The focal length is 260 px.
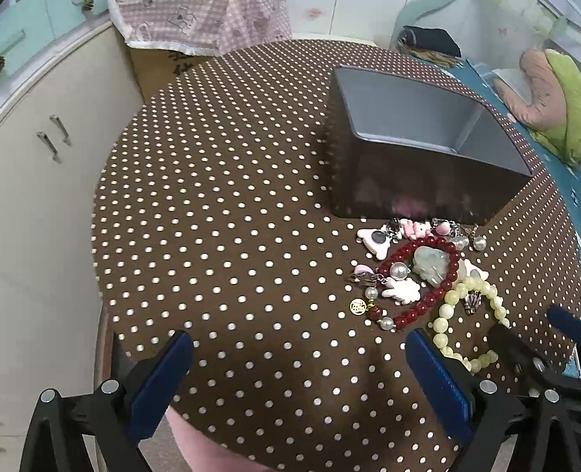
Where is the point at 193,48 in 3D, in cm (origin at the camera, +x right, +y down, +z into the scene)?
(-33.3, -64.2, 68.1)

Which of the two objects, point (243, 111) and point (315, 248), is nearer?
point (315, 248)

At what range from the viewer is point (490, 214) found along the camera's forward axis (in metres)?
0.171

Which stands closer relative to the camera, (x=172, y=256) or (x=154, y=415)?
(x=154, y=415)

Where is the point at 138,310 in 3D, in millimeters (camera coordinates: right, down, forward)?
(-98, 45, 143)

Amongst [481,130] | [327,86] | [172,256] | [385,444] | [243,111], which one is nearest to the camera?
[385,444]

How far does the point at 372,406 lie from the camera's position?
0.393 ft

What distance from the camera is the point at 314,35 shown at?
124.6cm

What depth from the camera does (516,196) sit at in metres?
0.211

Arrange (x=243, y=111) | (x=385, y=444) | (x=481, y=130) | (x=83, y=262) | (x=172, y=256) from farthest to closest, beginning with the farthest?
(x=83, y=262)
(x=243, y=111)
(x=481, y=130)
(x=172, y=256)
(x=385, y=444)

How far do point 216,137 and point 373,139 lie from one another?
153mm

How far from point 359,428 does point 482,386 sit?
0.087 m

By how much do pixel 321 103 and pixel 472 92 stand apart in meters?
0.322

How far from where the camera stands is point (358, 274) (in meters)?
0.151

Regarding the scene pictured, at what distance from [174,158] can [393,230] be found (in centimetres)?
18.7

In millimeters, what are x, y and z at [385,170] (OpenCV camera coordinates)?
(53, -38, 139)

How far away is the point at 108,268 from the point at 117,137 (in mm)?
931

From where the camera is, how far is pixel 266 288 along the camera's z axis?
0.154 metres

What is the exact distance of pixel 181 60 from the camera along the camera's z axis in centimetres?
78.2

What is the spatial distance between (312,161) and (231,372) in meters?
0.165

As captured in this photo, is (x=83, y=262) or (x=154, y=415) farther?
(x=83, y=262)

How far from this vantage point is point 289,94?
0.865 feet

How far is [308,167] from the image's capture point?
206mm
